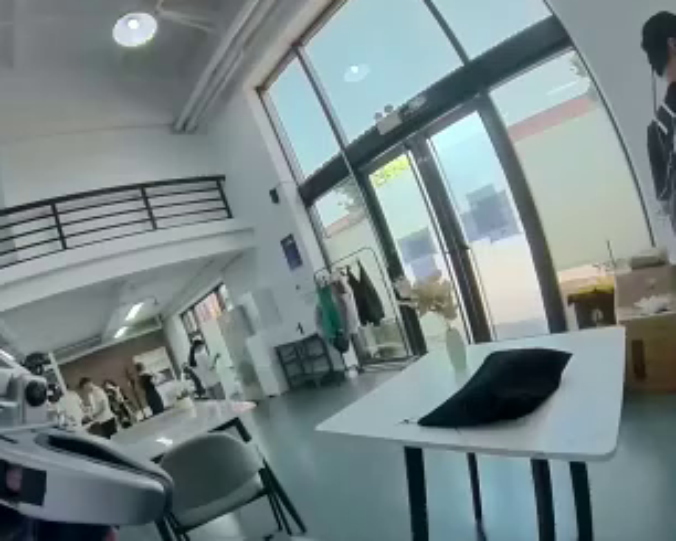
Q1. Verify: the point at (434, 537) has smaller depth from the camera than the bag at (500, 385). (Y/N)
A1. N

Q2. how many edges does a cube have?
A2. 12 edges

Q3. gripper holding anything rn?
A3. No, it doesn't appear to be holding or touching anything.

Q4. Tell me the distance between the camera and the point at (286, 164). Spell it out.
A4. four hundred seventy-five centimetres

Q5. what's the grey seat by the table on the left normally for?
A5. It's a chair, used for sitting on.

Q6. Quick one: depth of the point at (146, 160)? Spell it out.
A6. four hundred forty-one centimetres

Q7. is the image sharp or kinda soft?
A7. Fairly soft and low-res

